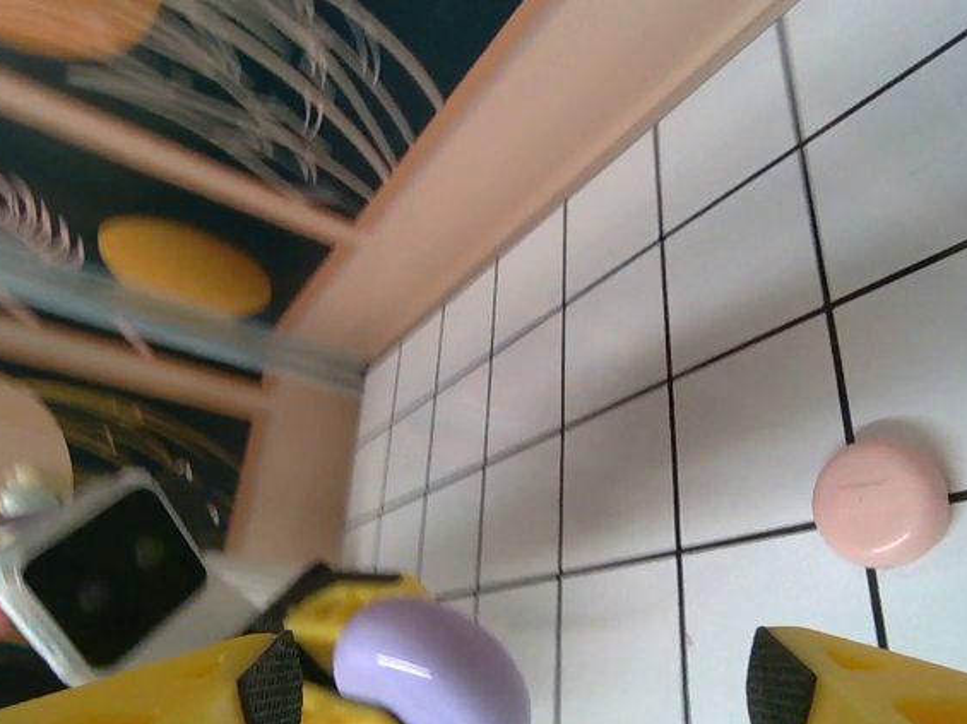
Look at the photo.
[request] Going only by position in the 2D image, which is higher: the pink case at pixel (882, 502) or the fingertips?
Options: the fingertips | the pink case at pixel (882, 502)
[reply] the pink case at pixel (882, 502)
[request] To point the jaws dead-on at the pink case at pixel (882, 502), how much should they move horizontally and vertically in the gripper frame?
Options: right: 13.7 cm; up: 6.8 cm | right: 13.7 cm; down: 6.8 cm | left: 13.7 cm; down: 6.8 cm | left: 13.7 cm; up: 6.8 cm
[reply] right: 13.7 cm; down: 6.8 cm
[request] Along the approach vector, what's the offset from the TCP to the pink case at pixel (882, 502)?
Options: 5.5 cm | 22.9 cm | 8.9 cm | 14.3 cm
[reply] 14.3 cm
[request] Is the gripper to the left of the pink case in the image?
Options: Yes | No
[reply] Yes
